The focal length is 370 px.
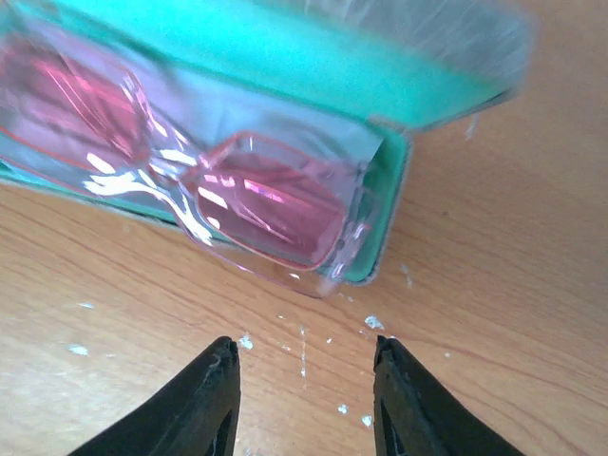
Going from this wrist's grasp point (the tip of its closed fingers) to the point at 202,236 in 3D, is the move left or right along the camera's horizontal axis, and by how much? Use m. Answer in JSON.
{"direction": "left", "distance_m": 0.036}

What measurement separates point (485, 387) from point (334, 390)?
0.235 ft

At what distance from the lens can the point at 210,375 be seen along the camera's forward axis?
0.07 m

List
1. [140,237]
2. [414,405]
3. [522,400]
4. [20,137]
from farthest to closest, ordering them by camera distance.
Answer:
[522,400] > [140,237] > [20,137] > [414,405]

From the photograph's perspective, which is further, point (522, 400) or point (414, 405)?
point (522, 400)

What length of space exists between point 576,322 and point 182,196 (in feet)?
0.62

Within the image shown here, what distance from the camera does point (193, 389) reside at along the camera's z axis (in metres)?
0.07

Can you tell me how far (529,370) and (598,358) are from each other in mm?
37

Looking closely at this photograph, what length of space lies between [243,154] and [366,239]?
54 millimetres

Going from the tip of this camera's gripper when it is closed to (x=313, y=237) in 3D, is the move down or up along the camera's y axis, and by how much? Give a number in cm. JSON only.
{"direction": "up", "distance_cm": 2.9}

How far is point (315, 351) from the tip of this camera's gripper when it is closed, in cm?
7.0

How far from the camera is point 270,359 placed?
0.16 metres

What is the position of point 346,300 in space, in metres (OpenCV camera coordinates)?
(0.019, 0.033, 0.164)

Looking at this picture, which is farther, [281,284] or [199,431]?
[281,284]

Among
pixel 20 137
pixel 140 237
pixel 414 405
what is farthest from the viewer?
pixel 140 237

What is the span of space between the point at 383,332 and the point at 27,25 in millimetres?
174

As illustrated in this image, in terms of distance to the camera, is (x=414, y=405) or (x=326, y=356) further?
(x=326, y=356)

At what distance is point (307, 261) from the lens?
0.13 metres

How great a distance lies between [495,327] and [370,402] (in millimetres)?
68

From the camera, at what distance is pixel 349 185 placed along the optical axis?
138 millimetres

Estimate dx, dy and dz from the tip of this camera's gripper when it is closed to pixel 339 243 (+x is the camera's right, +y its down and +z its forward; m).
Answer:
(0.011, -0.026, 0.037)

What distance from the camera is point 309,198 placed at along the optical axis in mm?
129

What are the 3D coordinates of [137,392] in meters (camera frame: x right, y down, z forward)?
(-0.069, 0.069, 0.153)

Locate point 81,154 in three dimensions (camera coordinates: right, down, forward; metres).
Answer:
(-0.071, -0.023, 0.118)

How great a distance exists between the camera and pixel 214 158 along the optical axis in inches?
4.82

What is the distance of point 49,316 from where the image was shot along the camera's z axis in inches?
5.87

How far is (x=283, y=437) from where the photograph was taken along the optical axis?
16.0 centimetres
